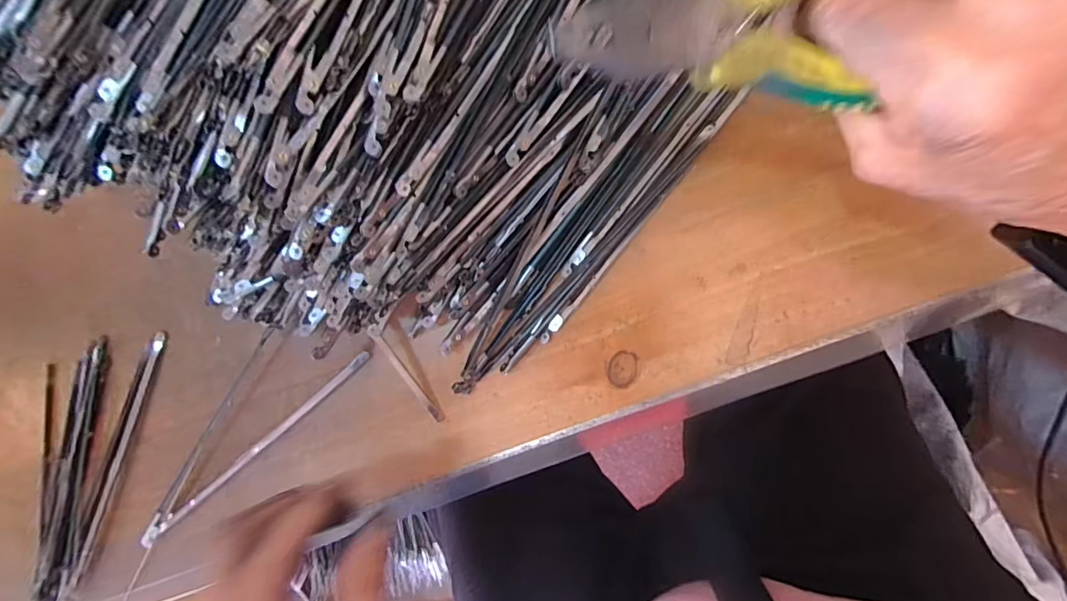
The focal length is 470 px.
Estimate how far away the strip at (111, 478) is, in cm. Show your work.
Endpoints: (160, 331), (70, 593)
Actual span ≈ 17.8 cm
Span in the image = √((160 − 70)² + (593 − 331)²) = 277 px
Depth = focal length × actual span / span in the image = 470 × 17.8 / 277 = 30.2 cm
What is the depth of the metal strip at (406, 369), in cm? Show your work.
Endpoints: (371, 327), (444, 420)
Actual span ≈ 6.7 cm
Span in the image = √((444 − 371)² + (420 − 327)²) = 118 px
Depth = focal length × actual span / span in the image = 470 × 6.7 / 118 = 26.7 cm
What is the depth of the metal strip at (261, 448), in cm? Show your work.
Endpoints: (141, 543), (370, 355)
Actual span ≈ 18.1 cm
Span in the image = √((370 − 141)² + (543 − 355)²) = 296 px
Depth = focal length × actual span / span in the image = 470 × 18.1 / 296 = 28.7 cm
